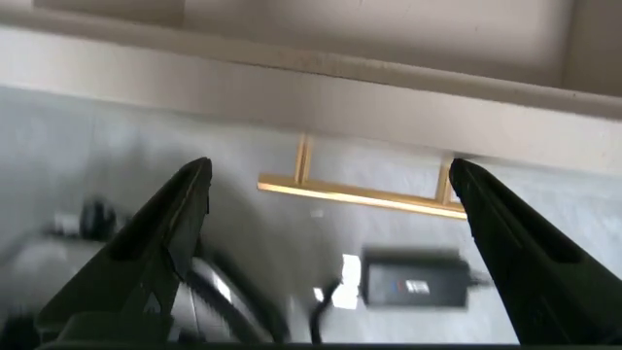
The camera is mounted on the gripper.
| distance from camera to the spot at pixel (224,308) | 39.7 cm |
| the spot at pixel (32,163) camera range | 69.9 cm |
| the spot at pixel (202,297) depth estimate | 39.6 cm |
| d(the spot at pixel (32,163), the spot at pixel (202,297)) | 59.4 cm |
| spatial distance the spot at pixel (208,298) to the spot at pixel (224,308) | 2.4 cm |
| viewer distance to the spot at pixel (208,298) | 39.5 cm |
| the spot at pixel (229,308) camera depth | 40.0 cm |
